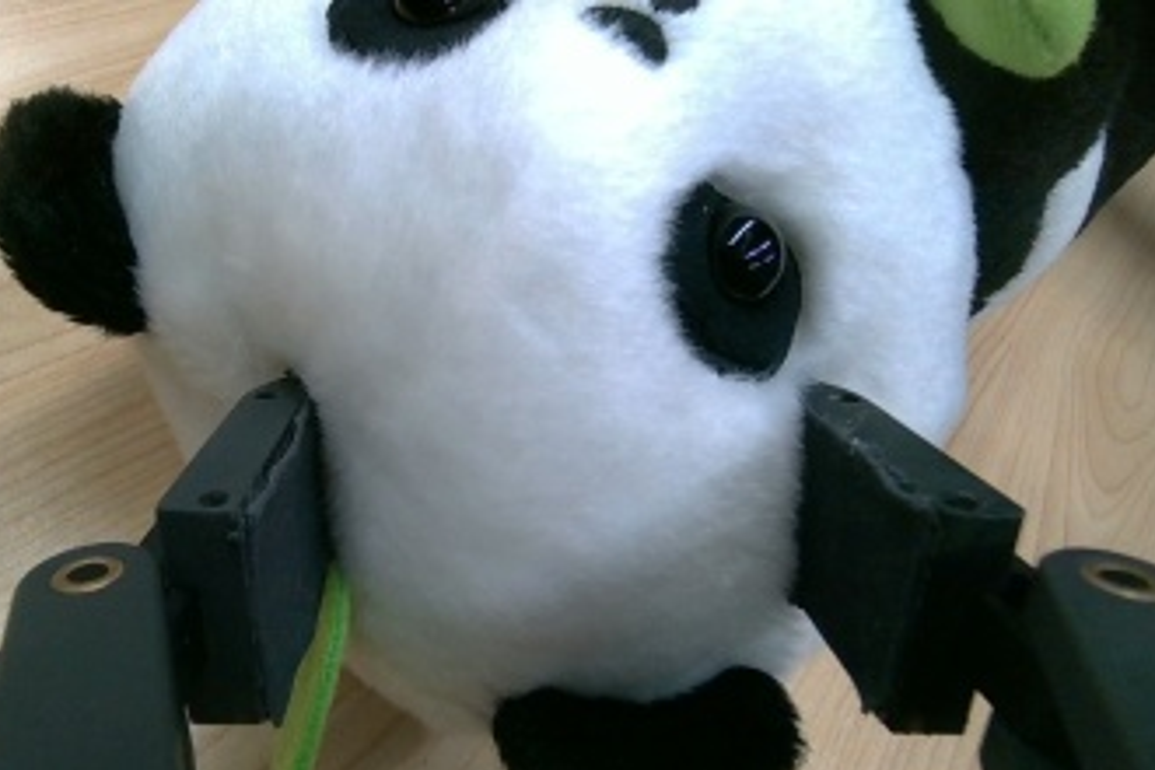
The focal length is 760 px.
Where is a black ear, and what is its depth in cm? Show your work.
Position in the image: (57, 211)
Opposite edges: (44, 93), (67, 316)
Span in pixels = sqrt((67 - 44)^2 + (316 - 93)^2) = 224 px
True span ≈ 2.8 cm
Distance = focal length * true span / span in pixels = 760 * 2.8 / 224 = 9.5 cm
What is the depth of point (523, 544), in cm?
8.0
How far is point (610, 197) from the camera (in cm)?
7.9
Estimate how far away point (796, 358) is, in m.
0.09
